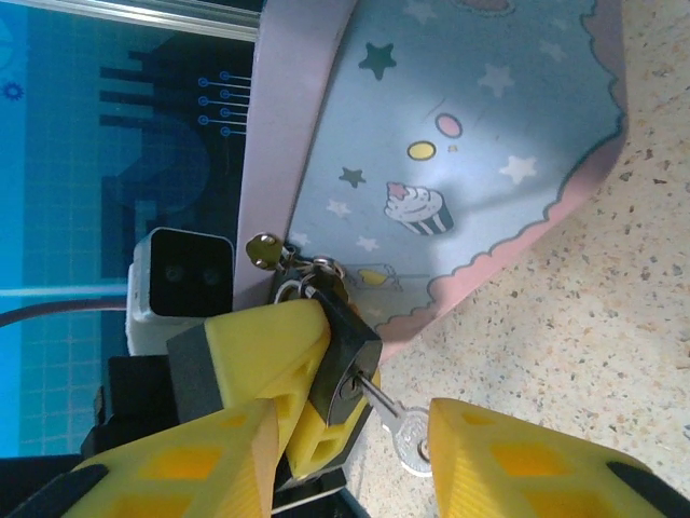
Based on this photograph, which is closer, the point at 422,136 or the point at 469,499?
the point at 469,499

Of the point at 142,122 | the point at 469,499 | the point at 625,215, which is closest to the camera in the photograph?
the point at 469,499

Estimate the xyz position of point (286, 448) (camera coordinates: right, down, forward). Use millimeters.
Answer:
(-20, 62, 141)

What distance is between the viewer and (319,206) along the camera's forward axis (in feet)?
0.394

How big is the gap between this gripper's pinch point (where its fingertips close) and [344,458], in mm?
79

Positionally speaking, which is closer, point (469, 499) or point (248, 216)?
point (469, 499)

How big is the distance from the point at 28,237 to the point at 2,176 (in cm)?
10.6

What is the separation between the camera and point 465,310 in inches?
9.23

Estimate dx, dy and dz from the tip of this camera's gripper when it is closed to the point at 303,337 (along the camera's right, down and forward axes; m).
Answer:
(-0.014, -0.013, 0.032)

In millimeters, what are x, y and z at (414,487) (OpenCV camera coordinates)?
(47, 155, 290)

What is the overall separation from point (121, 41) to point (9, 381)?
598mm

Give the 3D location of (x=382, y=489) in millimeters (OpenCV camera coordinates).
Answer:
(29, 184, 341)

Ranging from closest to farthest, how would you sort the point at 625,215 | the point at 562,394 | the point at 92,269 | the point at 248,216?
the point at 248,216
the point at 625,215
the point at 562,394
the point at 92,269

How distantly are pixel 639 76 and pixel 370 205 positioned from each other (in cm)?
10.5

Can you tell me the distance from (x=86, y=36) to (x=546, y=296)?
0.872 m

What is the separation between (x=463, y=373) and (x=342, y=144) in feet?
0.569

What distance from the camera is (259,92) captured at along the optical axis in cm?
9.3

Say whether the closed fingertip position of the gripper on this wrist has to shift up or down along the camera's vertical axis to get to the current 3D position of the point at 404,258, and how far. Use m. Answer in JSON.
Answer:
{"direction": "up", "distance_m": 0.036}

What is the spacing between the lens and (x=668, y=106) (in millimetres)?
131

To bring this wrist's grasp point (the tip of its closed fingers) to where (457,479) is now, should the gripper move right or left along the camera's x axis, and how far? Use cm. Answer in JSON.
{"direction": "right", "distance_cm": 1.7}

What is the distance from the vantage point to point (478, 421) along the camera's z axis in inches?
3.05

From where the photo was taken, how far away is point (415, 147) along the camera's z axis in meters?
0.103

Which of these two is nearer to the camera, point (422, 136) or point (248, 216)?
point (422, 136)

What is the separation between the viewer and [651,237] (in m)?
0.137

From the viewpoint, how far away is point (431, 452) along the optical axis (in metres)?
0.090

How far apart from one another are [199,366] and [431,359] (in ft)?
0.558

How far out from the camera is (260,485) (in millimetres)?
79
